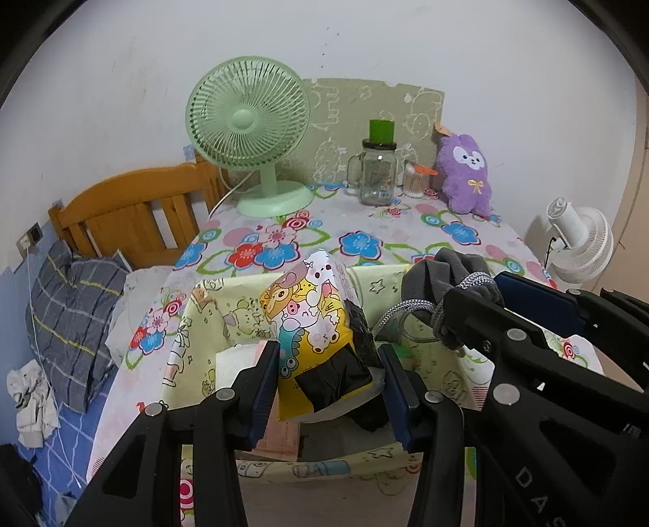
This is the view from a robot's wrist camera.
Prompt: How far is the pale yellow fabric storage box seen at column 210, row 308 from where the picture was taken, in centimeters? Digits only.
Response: 20.6

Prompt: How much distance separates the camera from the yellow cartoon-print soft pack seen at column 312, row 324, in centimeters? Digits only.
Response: 11.0

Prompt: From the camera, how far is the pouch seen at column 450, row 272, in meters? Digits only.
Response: 0.125

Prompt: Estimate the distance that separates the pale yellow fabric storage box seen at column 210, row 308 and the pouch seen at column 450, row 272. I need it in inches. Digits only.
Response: 7.6

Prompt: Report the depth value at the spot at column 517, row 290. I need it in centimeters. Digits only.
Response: 9.6

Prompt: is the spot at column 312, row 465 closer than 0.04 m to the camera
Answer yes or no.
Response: No.

